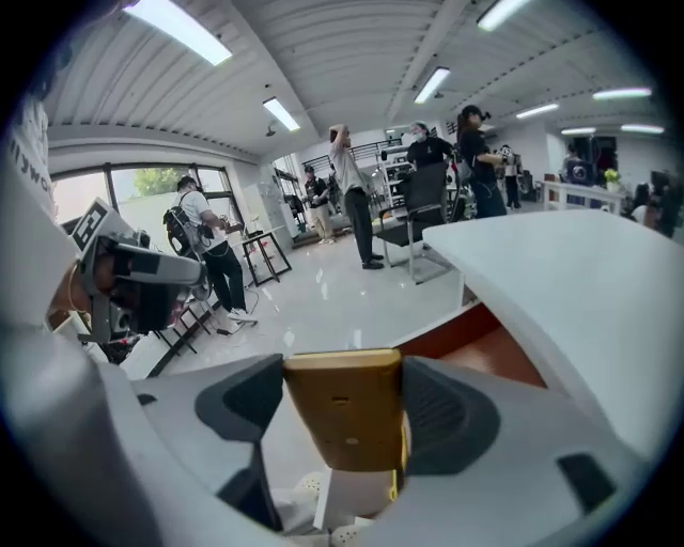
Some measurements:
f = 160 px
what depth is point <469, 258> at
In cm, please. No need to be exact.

13 centimetres

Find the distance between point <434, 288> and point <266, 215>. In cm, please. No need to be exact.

353 centimetres

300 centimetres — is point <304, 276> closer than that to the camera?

yep

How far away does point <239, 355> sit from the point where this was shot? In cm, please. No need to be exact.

114 centimetres

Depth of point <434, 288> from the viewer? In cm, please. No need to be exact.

123 centimetres

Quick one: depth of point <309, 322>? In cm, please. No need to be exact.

131 centimetres

